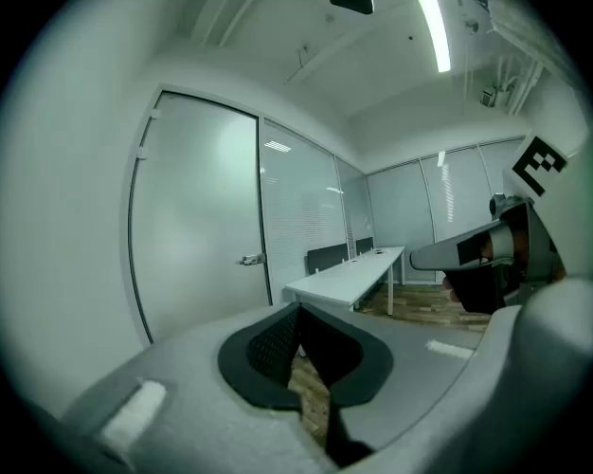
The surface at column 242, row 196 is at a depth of 97.4 centimeters.
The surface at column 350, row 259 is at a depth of 180.1 centimeters.
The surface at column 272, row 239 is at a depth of 111.3 centimeters.
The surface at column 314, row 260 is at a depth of 133.8 centimeters.
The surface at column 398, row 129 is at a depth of 202.2 centimeters.
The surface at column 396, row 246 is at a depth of 225.7 centimeters.
